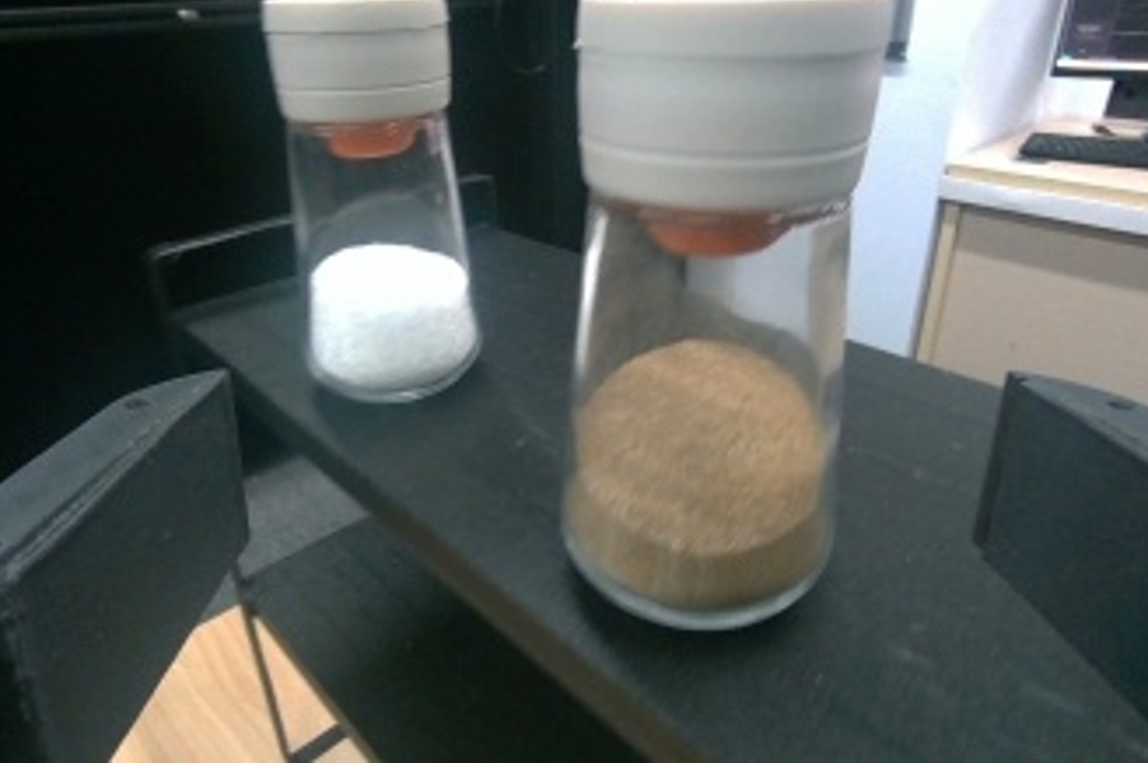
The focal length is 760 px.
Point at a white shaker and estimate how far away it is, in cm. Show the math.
Pixel: (379, 187)
Edges: (293, 204), (456, 187)
Span in the image = √((456 − 293)² + (204 − 187)²) = 164 px
True span ≈ 5.7 cm
Depth = focal length × true span ÷ span in the image = 760 × 5.7 ÷ 164 = 26.4 cm
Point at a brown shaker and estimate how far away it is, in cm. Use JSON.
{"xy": [712, 292], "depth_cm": 15.3}
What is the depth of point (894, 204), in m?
1.39
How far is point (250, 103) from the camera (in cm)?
125.7
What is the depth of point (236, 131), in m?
1.26
